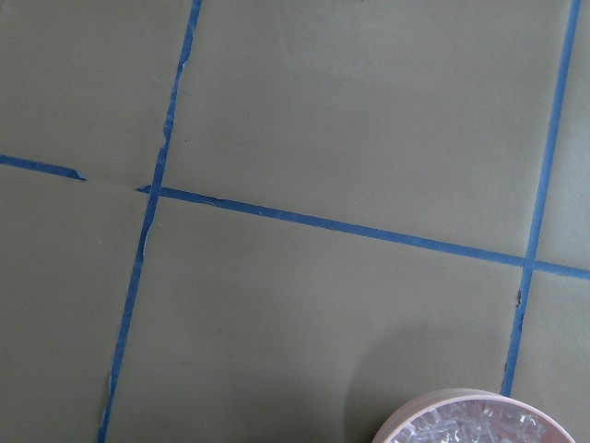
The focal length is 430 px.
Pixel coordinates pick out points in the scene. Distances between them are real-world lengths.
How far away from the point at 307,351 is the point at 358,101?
0.271 meters

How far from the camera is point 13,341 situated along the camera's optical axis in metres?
0.448

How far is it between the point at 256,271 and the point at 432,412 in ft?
0.707

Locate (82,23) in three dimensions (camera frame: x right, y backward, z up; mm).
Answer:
(-231, -460, 213)

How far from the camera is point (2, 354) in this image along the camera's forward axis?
0.447 metres

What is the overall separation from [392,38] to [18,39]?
404mm

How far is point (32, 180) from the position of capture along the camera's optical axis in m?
0.454

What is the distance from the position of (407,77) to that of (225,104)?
19.7 centimetres

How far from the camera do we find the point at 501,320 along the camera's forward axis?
449 millimetres

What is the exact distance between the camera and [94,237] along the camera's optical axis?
45.2cm

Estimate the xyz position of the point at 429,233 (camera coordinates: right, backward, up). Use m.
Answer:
(0.141, -0.453, -0.015)

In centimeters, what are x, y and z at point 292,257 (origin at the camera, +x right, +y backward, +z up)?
(-0.4, -45.2, -3.9)

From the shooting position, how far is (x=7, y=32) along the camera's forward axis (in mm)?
460

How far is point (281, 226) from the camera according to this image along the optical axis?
453 mm

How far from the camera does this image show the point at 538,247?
452 millimetres

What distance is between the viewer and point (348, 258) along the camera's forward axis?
452 millimetres

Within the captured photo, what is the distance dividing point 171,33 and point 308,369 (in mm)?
388

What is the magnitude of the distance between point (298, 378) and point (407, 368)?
0.116 m
